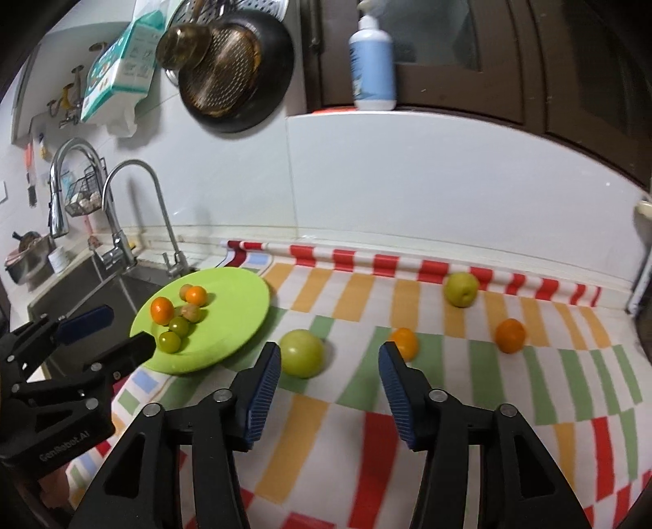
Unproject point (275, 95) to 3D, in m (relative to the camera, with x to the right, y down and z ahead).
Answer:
(-0.077, -0.266, 0.282)

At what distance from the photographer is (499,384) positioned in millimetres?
208

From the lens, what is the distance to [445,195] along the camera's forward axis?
1.023 ft

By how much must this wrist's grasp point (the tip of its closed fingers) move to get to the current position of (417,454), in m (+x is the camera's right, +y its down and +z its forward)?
(0.074, 0.110, 0.036)

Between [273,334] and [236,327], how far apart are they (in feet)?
0.159

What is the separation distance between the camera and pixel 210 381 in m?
0.238

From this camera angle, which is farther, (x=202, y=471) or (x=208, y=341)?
(x=208, y=341)

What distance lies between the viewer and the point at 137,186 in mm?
489

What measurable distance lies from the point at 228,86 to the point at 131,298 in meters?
0.452

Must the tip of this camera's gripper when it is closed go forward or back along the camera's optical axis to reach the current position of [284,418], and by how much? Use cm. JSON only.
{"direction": "forward", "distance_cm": 7.7}

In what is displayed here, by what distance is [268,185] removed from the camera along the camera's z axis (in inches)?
15.36

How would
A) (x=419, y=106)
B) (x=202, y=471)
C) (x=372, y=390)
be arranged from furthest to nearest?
1. (x=419, y=106)
2. (x=372, y=390)
3. (x=202, y=471)

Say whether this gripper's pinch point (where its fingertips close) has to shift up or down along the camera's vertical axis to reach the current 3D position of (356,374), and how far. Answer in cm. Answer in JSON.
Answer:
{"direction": "down", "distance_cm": 6.1}

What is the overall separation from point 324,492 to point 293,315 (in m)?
0.222

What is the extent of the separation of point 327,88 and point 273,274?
13.10 inches

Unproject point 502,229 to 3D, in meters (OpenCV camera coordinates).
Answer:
(0.257, -0.076, 0.304)

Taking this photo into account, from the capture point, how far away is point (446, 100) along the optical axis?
0.926 ft

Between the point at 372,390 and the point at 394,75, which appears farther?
the point at 394,75

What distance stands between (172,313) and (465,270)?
428 mm

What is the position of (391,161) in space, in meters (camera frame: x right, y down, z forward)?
(0.086, -0.164, 0.311)

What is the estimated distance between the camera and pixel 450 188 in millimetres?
303

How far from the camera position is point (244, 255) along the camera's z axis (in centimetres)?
46.7

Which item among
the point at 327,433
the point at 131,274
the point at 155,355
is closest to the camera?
the point at 327,433

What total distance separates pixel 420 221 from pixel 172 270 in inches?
17.27

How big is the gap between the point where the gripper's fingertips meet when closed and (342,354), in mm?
147

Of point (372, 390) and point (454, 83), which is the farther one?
point (454, 83)

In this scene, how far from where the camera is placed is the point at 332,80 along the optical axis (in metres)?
0.317
